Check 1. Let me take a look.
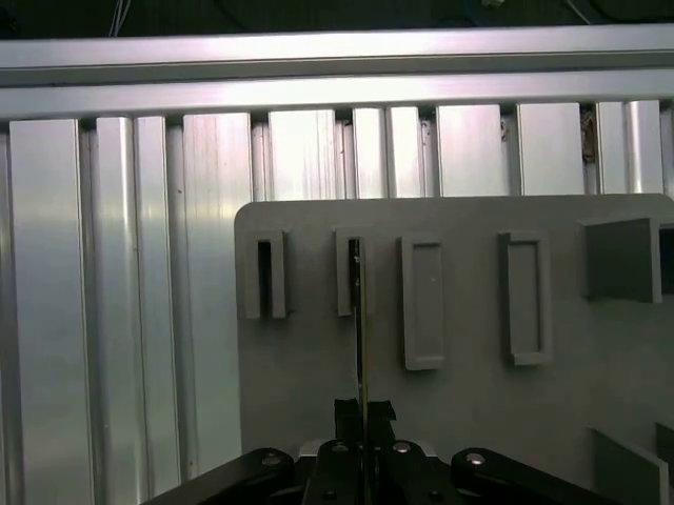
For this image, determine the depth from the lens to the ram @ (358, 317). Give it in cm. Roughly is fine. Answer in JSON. {"estimate_cm": 16}
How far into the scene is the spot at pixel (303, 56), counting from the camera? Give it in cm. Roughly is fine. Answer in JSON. {"estimate_cm": 19}
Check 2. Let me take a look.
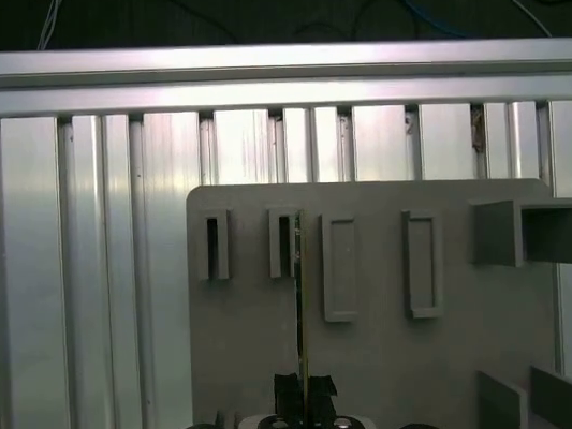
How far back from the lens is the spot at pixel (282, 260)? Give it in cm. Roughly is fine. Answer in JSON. {"estimate_cm": 23}
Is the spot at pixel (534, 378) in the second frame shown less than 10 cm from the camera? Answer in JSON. {"estimate": false}
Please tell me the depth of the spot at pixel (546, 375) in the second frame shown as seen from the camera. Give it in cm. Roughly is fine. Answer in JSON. {"estimate_cm": 22}
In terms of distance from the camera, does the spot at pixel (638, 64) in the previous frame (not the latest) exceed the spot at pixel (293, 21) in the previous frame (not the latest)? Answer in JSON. {"estimate": false}
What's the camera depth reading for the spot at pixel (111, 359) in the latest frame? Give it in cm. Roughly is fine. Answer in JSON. {"estimate_cm": 23}
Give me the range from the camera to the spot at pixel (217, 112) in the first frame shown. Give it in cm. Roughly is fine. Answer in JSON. {"estimate_cm": 19}
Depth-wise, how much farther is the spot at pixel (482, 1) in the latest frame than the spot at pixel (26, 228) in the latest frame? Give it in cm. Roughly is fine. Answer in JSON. {"estimate_cm": 90}
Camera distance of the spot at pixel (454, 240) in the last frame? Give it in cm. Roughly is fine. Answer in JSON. {"estimate_cm": 24}
